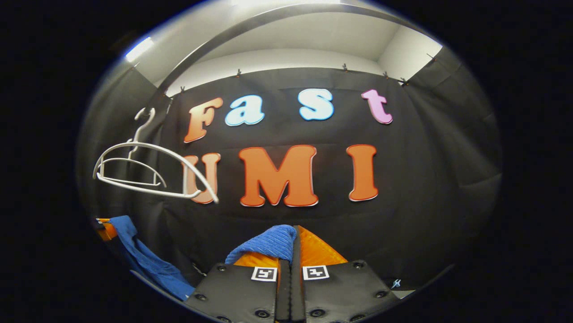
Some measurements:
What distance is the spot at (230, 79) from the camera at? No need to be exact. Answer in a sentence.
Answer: The depth of the spot at (230, 79) is 86 cm.
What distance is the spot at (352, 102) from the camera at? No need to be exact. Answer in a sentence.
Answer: The depth of the spot at (352, 102) is 71 cm.
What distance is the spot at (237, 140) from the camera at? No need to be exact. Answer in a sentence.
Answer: The depth of the spot at (237, 140) is 74 cm.
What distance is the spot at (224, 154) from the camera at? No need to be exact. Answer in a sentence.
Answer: The depth of the spot at (224, 154) is 73 cm.
